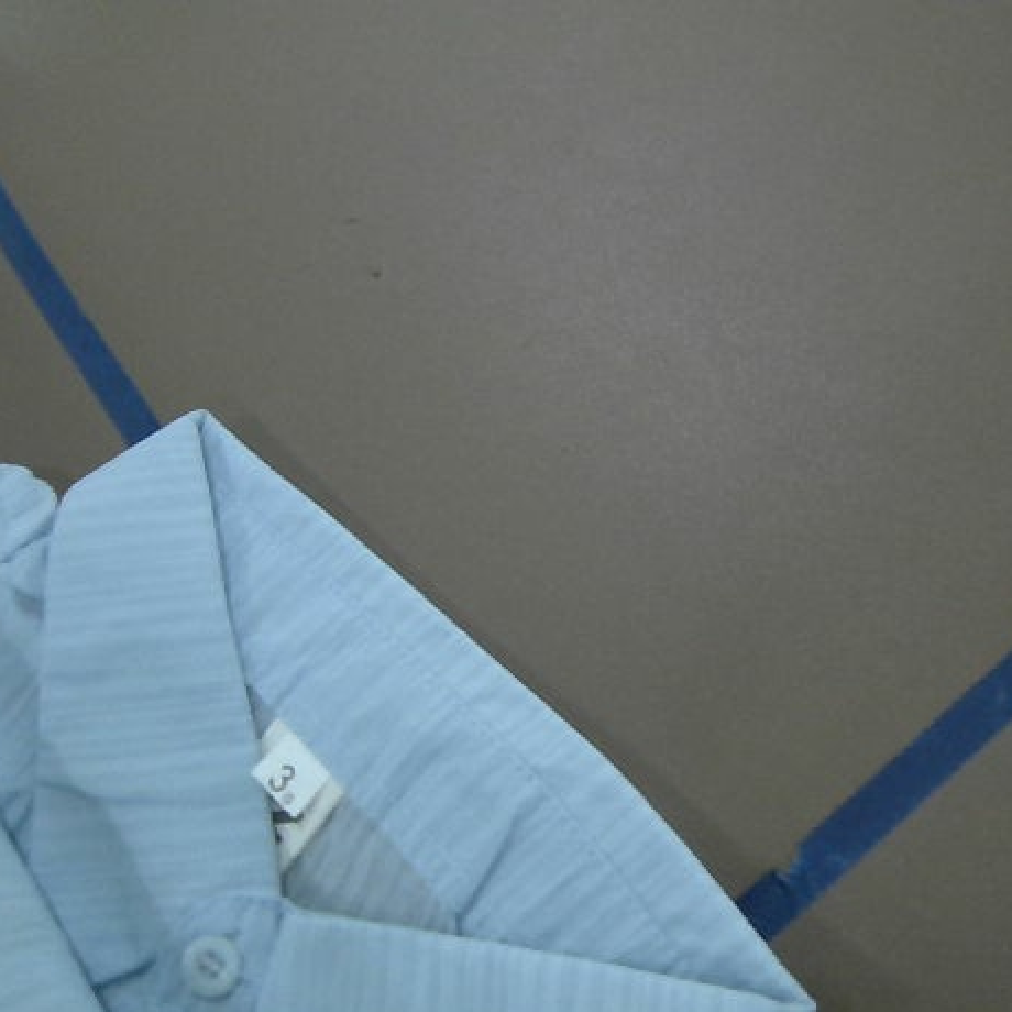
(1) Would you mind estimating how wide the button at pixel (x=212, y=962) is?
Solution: 1.2 centimetres.
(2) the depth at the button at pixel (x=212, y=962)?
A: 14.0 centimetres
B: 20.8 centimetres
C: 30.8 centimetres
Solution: B
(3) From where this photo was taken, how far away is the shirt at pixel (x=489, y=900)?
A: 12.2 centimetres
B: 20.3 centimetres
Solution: B
